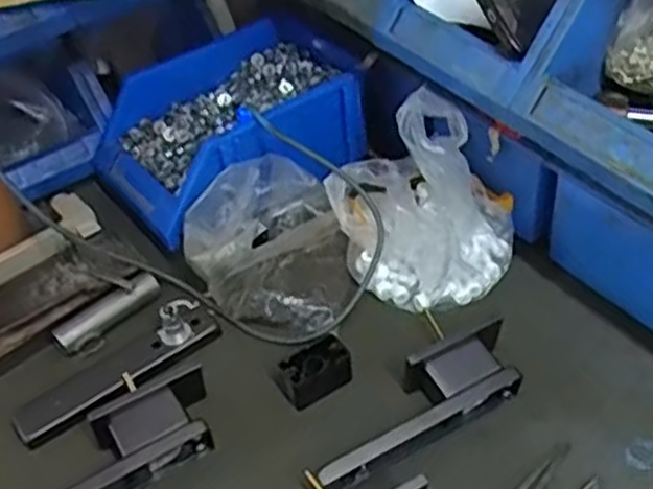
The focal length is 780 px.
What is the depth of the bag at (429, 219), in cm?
65.2
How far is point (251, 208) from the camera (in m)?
0.621
